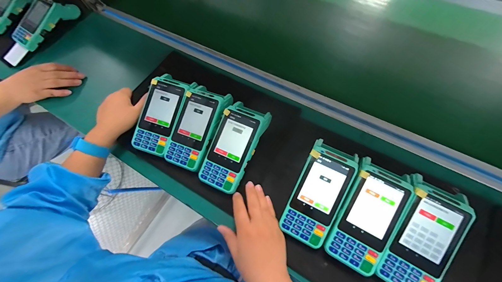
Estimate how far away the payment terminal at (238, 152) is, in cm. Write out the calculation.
Endpoints: (250, 109), (215, 188)
True size ≈ 15.8 cm
Size in pixels = √((250 - 215)² + (188 - 109)²) = 86 px
Focal length ≈ 220 px
Distance = focal length · true size / size in pixels = 220 · 15.8 / 86 = 40.4 cm
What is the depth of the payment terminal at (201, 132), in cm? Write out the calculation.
Endpoints: (213, 92), (184, 168)
True size ≈ 15.8 cm
Size in pixels = √((213 - 184)² + (168 - 92)²) = 81 px
Distance = focal length · true size / size in pixels = 220 · 15.8 / 81 = 42.9 cm
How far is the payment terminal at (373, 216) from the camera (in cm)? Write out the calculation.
Endpoints: (406, 174), (360, 274)
True size ≈ 16.9 cm
Size in pixels = √((406 - 360)² + (274 - 174)²) = 110 px
Distance = focal length · true size / size in pixels = 220 · 16.9 / 110 = 33.8 cm
